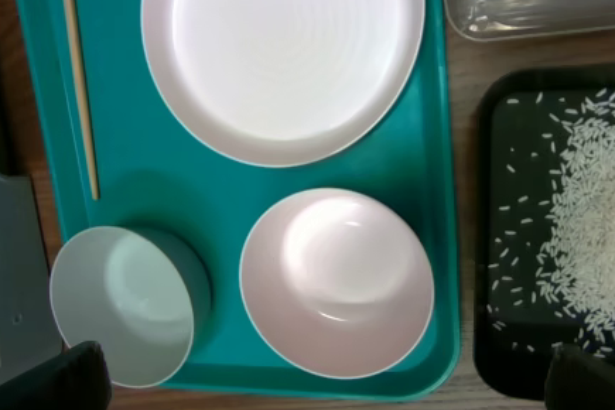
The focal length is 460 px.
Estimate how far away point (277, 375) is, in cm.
34.7
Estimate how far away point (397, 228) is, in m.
0.288
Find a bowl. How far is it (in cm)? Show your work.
Location: (337, 274)
Edges: (241, 283), (433, 283)
Apparent size = 433 - 241 = 192 px
True size: about 12.0 cm
Depth = focal length * true size / apparent size = 460 * 12.0 / 192 = 28.8 cm
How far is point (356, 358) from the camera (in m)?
0.292
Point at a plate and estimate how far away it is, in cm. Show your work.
Location: (283, 26)
Edges: (146, 57), (414, 57)
Apparent size = 414 - 146 = 268 px
True size: about 17.8 cm
Depth = focal length * true size / apparent size = 460 * 17.8 / 268 = 30.6 cm
